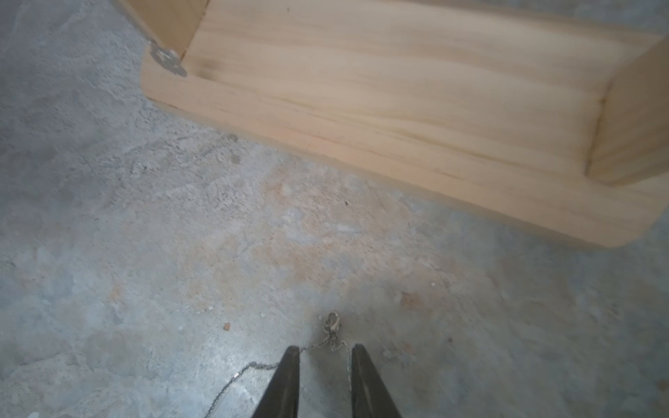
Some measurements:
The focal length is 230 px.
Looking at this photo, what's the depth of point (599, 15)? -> 115 mm
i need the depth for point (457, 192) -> 101 mm
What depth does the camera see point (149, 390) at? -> 119 mm
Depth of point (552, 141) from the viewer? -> 96 mm
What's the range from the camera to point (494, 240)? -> 106 mm
